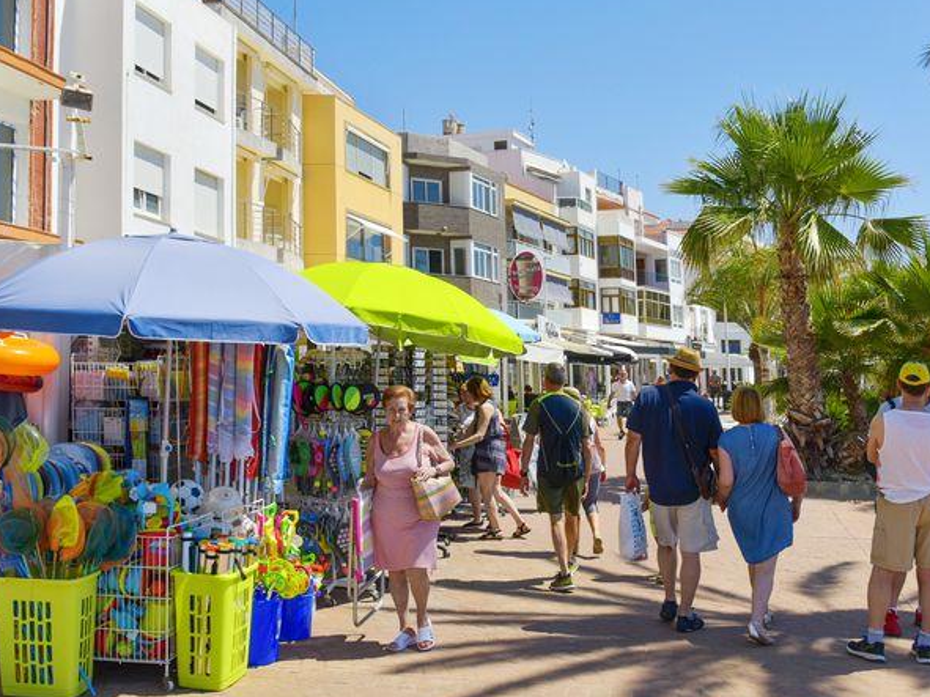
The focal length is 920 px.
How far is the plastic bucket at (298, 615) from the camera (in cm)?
598.8
